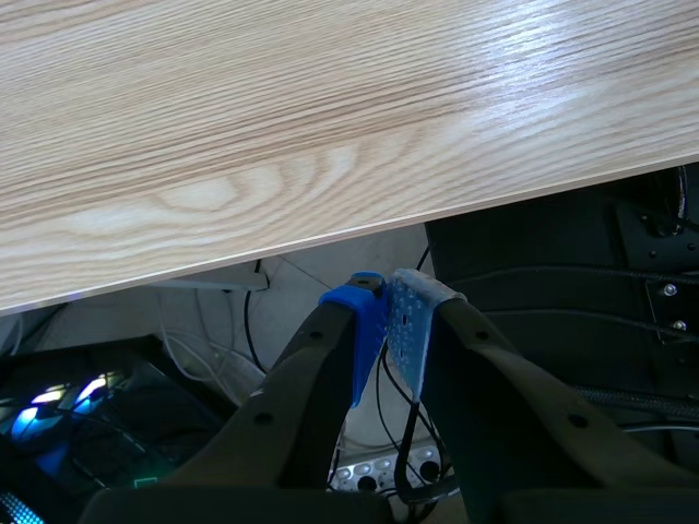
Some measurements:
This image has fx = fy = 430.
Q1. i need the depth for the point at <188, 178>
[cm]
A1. ~18.3 cm

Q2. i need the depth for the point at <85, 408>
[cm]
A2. ~79.6 cm

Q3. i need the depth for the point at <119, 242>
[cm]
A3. ~18.6 cm

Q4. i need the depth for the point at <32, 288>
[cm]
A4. ~19.1 cm

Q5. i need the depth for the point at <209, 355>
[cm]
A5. ~95.8 cm

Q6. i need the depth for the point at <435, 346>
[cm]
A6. ~10.1 cm

